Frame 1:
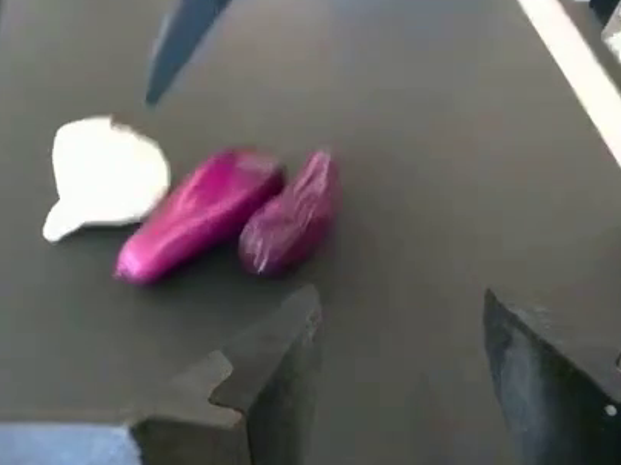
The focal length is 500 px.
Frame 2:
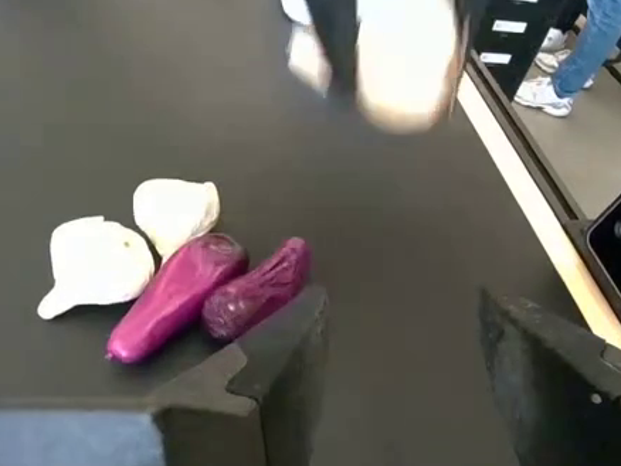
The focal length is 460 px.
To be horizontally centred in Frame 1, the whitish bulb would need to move right.
